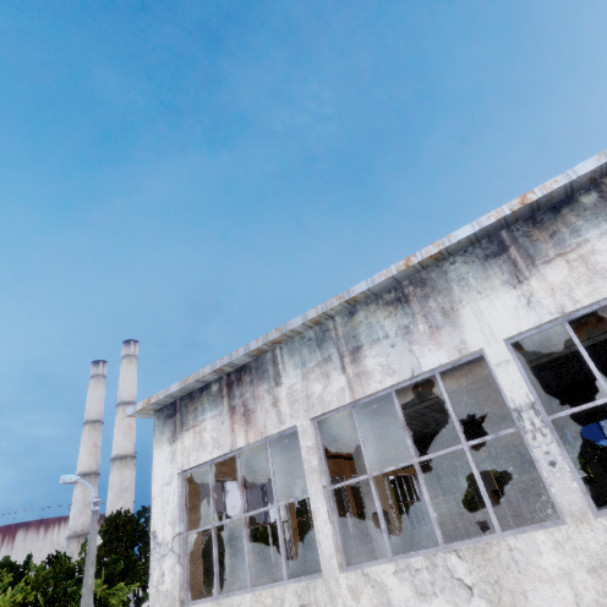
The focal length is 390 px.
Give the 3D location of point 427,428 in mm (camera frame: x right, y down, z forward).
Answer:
(7223, 7229, 22774)

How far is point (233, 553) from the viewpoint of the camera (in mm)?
39469

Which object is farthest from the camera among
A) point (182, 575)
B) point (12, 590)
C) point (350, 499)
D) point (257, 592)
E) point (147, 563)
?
point (147, 563)

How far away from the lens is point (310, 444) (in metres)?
8.09

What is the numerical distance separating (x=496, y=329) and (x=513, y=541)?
3.09 meters

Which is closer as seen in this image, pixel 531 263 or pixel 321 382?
pixel 531 263

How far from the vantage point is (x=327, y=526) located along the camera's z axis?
7.35m

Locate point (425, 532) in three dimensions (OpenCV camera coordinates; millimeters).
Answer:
(6391, 11921, 20856)

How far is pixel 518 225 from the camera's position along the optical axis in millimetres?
6893

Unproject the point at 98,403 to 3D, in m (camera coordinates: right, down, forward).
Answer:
(-26.79, 13.01, 53.71)

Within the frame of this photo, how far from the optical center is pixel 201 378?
10.2m

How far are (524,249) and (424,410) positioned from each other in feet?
45.6

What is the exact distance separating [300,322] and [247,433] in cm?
284

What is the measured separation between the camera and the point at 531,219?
678 centimetres

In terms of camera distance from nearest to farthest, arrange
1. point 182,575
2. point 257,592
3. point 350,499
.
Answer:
point 257,592 → point 182,575 → point 350,499

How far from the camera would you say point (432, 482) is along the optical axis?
2347 cm

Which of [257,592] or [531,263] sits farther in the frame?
[257,592]

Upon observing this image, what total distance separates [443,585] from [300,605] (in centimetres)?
269

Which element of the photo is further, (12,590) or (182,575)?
(12,590)

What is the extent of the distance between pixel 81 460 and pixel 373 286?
5395 cm

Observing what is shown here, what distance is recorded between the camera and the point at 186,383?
10329 mm

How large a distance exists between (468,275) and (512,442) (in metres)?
18.6

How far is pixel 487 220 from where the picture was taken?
682 cm
